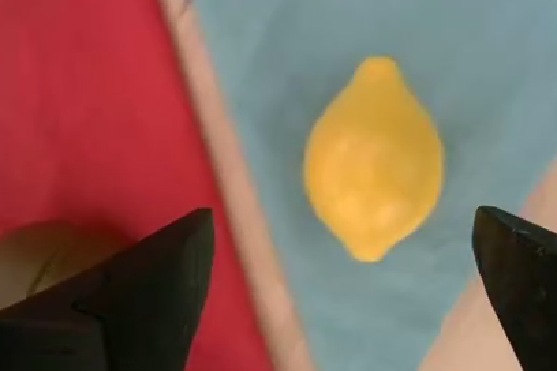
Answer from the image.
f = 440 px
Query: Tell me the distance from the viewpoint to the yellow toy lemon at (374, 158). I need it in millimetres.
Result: Looks like 128 millimetres.
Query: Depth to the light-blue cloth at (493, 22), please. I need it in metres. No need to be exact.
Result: Around 0.15 metres.
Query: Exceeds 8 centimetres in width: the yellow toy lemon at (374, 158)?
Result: No
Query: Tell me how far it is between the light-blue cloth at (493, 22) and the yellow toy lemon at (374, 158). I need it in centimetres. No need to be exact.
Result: The distance is about 6 centimetres.
